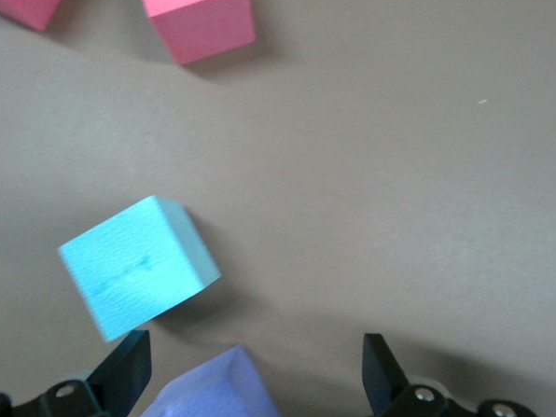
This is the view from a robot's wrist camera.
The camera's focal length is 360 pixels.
Q: Compute the depth of the purple cube @ 212,403 in camera coordinates.
A: 18.9 cm
Q: Distance from the purple cube @ 212,403 to point 275,188?
A: 14.0 cm
Q: Give me the depth of point 212,112.
A: 26.3 cm
